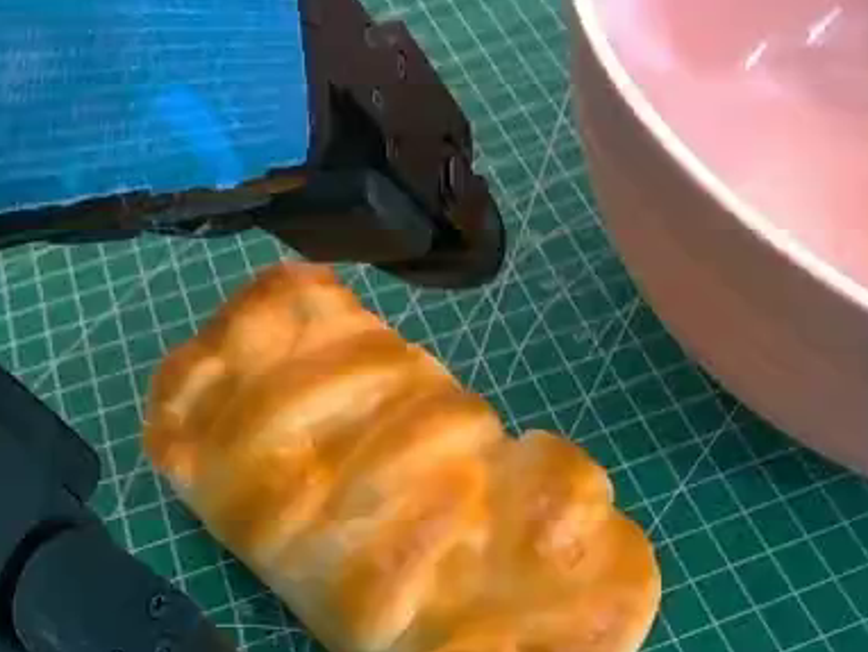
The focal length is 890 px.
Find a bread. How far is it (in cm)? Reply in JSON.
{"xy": [460, 557], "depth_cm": 16.2}
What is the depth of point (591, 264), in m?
0.242
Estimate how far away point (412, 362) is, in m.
0.188
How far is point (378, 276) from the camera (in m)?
0.246
